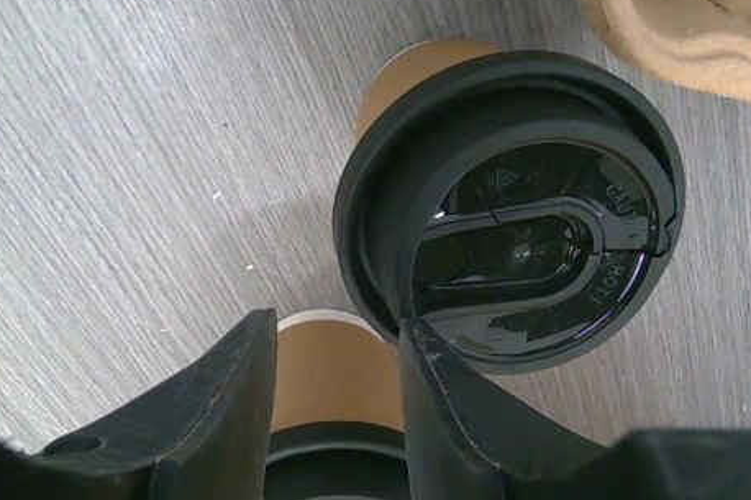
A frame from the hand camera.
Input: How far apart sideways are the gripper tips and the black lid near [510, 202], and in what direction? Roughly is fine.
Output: 40 mm right
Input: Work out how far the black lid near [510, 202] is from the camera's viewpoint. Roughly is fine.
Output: about 146 mm
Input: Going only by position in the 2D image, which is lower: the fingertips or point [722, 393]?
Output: point [722, 393]
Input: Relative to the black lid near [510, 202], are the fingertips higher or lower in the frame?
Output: lower
